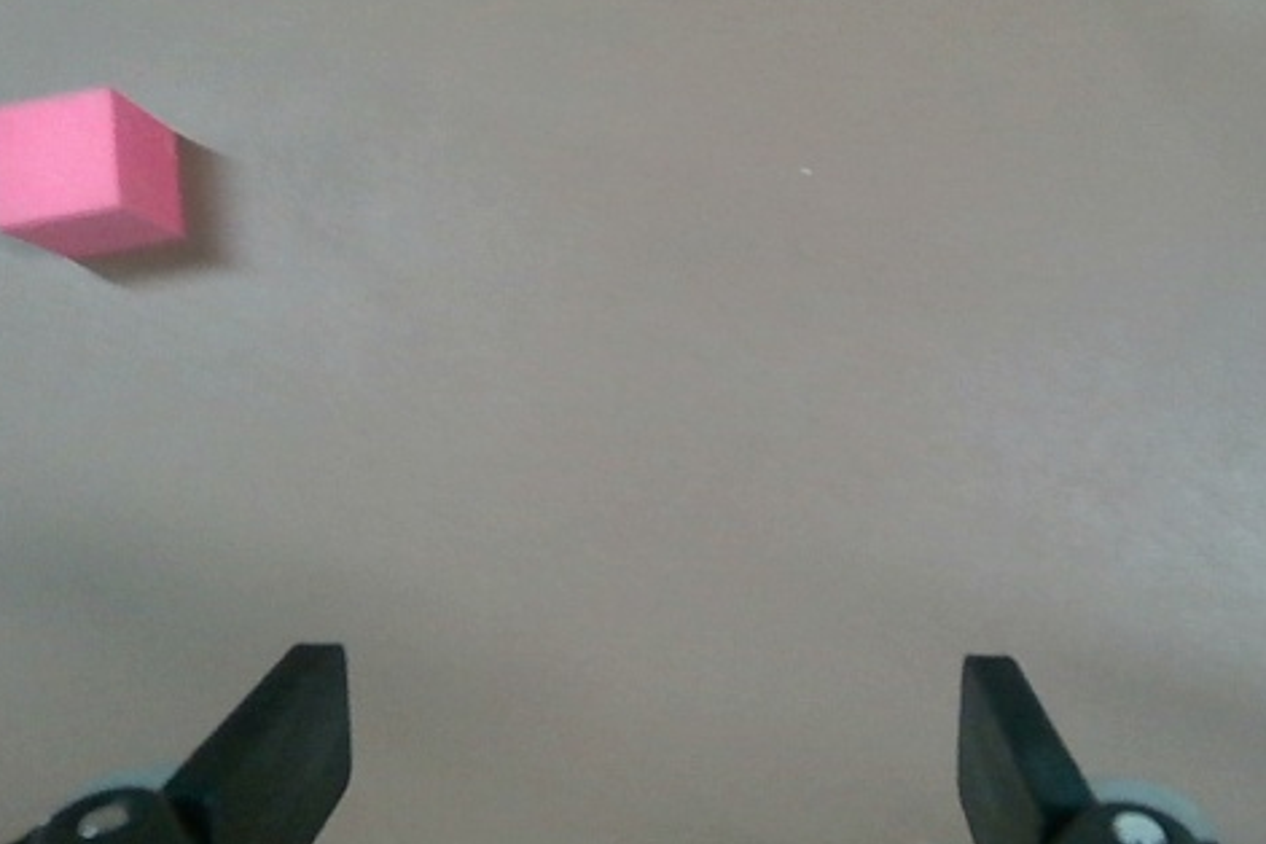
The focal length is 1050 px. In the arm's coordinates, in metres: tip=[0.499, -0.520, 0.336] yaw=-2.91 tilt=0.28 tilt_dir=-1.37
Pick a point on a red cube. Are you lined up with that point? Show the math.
Red cube: pixel (81, 165)
Going straight down, the gripper lands at: (698, 586)
Error right in the picture ≈ -0.278 m
Error up in the picture ≈ 0.195 m
Picture right, in the arm's axes = (cos(yaw), sin(yaw)) = (cos(-2.91), sin(-2.91)) = (-0.973, -0.230)
Picture up, in the arm's axes = (-sin(yaw), cos(yaw)) = (0.230, -0.973)
Move = error right · picture right + error up · picture up = -0.278 · (-0.973, -0.230) + 0.195 · (0.230, -0.973) = (0.315, -0.126) m
Goal = tip + move = (0.499, -0.520) + (0.315, -0.126) = (0.814, -0.646) m
Distance to move = √(0.315² + (-0.126)²) = 0.339 m
Lined up (within 0.02 m)? 0.339 ≥ 0.02, so no
